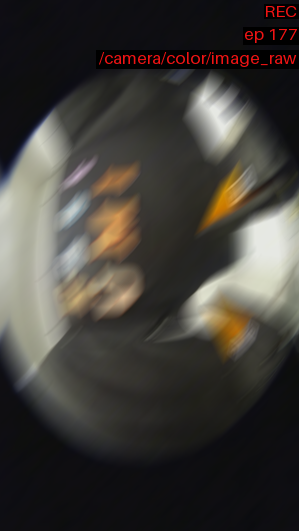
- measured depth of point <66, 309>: 110.9 centimetres
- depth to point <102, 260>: 107.1 centimetres
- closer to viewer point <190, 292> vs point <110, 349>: point <110, 349>
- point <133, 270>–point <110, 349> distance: 74.0 centimetres
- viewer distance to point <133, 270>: 111.2 centimetres
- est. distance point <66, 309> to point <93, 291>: 54.1 centimetres
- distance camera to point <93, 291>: 110.2 centimetres
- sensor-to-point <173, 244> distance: 113.1 centimetres
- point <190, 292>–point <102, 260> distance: 99.4 centimetres
